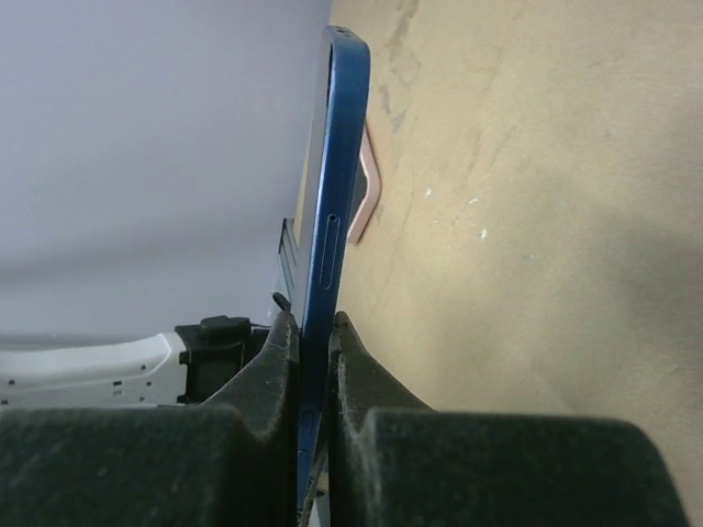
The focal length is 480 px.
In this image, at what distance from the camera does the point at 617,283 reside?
0.16 metres

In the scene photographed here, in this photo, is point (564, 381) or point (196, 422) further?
point (564, 381)

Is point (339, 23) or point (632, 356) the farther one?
point (339, 23)

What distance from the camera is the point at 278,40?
63.9 cm

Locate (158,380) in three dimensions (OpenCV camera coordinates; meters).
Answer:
(-0.190, 0.115, 0.454)

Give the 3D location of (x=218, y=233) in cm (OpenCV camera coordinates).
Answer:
(-21.6, -4.9, 75.9)

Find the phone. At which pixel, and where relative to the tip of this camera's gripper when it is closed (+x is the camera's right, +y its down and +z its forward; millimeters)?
[341, 165], offset (9, -37, -54)

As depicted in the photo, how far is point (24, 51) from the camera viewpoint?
0.58 meters

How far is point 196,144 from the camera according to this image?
683mm

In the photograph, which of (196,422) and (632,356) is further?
(632,356)

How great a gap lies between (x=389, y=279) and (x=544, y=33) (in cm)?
19.1

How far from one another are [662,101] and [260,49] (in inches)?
23.05

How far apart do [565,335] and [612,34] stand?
0.11 m

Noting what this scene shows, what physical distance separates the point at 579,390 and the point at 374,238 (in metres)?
0.24

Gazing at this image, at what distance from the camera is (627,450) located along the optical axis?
0.03 metres

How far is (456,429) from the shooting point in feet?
0.11

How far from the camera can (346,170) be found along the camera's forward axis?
9.6cm

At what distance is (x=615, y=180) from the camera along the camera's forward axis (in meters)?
0.17
